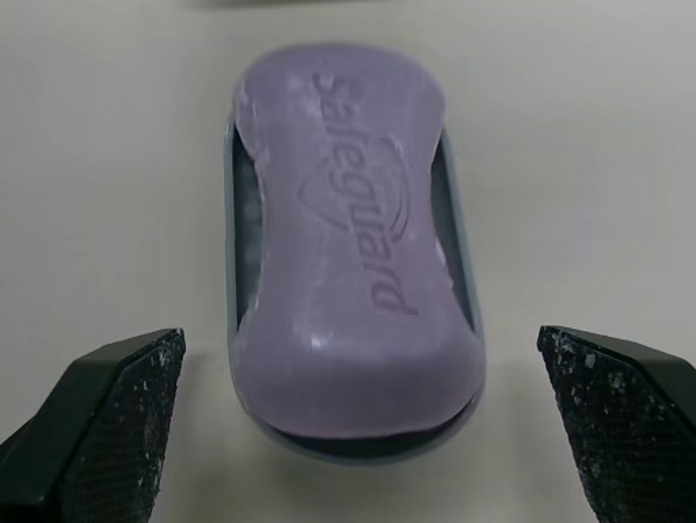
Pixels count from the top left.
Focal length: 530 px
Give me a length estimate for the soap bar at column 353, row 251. 3.6 inches.
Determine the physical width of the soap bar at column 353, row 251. 2.3 inches.
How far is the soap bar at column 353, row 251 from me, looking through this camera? 3.9 inches.
